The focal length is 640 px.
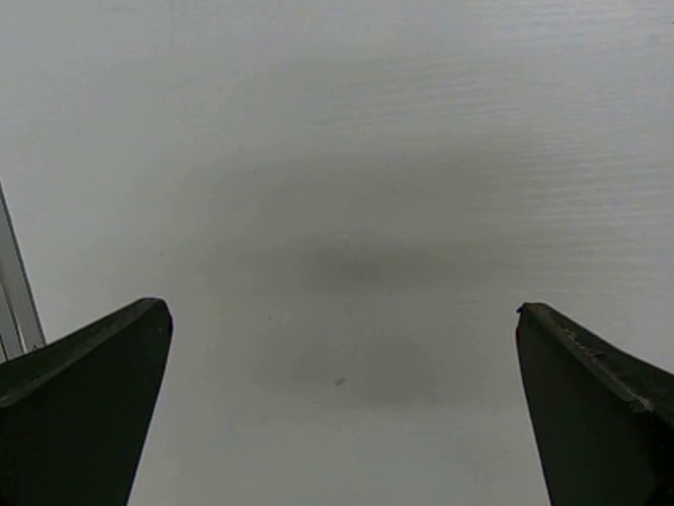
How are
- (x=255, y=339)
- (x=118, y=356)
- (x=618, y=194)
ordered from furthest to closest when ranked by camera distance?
(x=255, y=339)
(x=618, y=194)
(x=118, y=356)

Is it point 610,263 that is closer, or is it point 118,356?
point 118,356

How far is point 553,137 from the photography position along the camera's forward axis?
0.858 feet

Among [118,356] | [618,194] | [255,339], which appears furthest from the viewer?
[255,339]

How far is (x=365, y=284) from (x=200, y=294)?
0.08m

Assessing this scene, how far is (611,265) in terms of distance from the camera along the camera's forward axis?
0.28 meters

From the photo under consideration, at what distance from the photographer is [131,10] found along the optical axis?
0.27 metres

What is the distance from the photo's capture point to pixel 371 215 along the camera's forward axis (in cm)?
28.7

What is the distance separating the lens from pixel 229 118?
280mm

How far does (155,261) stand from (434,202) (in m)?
0.14

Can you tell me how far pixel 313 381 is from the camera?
32.5 centimetres

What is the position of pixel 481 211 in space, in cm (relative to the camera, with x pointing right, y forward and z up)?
(6.4, 27.8, 1.8)

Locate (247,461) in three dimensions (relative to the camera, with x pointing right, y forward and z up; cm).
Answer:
(-4.9, 35.1, -11.5)

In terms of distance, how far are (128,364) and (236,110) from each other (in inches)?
6.75

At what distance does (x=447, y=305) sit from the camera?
0.30 m

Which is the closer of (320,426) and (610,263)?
(610,263)

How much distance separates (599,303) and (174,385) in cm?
21.8

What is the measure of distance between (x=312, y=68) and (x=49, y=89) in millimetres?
121

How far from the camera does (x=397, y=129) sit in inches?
10.65

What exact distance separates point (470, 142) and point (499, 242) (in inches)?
1.88

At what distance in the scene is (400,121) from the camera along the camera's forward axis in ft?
0.88

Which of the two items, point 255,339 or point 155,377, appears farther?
point 255,339

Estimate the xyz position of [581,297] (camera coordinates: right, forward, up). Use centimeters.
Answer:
(11.2, 28.6, -2.0)
